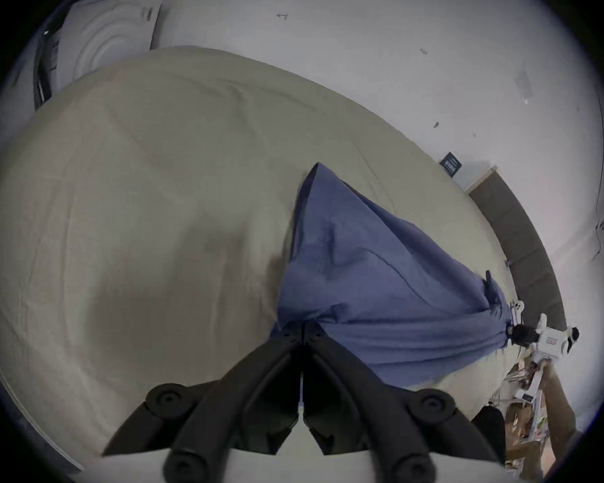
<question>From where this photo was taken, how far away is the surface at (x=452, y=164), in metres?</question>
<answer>0.947 m</answer>
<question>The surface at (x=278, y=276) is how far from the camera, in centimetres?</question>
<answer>13.6 cm</answer>
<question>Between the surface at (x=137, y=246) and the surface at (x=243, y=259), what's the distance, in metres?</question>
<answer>0.078 m</answer>
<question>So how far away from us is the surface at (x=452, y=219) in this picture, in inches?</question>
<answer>16.4 in</answer>
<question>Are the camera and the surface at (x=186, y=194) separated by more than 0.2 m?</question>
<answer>no</answer>
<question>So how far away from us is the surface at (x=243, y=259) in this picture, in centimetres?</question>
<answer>12.9 cm</answer>
